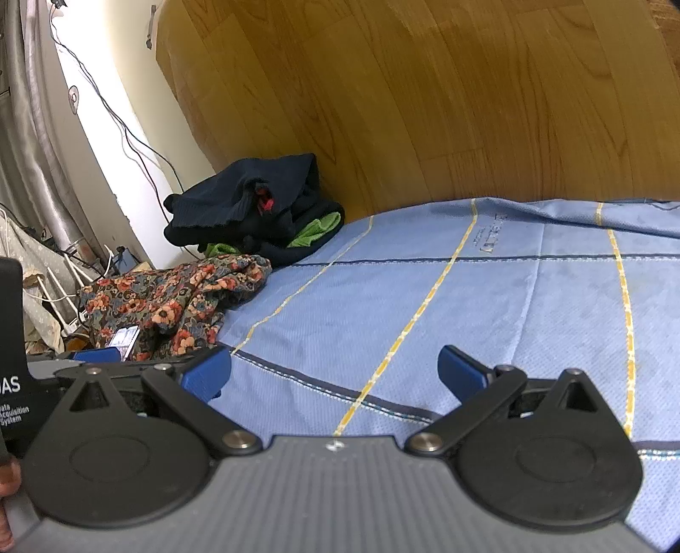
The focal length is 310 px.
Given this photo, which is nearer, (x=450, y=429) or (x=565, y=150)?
(x=450, y=429)

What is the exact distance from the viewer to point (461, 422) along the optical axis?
0.062 meters

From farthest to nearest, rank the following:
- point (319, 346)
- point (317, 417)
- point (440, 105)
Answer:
point (440, 105) > point (319, 346) > point (317, 417)

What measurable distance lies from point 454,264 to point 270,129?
0.366 m

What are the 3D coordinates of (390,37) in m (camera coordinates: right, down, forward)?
(0.072, -0.271, 0.278)

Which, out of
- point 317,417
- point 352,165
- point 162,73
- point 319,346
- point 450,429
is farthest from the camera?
point 162,73

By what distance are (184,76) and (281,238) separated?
1.352 feet

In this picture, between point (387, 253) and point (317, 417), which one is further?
point (387, 253)

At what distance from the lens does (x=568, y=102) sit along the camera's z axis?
215 mm

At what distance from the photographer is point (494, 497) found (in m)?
0.038

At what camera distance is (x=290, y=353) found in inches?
9.68

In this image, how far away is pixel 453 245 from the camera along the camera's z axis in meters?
0.274

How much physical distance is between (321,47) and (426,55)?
0.456ft

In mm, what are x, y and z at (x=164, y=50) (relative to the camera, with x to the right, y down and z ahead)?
(-338, -466, 462)

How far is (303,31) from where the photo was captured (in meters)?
0.328

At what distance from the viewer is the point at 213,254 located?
0.430m

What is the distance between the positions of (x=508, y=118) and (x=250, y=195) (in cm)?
32.6

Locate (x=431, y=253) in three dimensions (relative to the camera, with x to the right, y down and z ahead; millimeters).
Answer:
(97, -20, 283)

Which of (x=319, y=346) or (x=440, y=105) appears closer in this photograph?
(x=319, y=346)

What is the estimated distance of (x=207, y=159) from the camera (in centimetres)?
57.9

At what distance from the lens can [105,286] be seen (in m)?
0.424

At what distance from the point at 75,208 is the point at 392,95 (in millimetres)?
880

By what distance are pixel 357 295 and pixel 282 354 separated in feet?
0.282
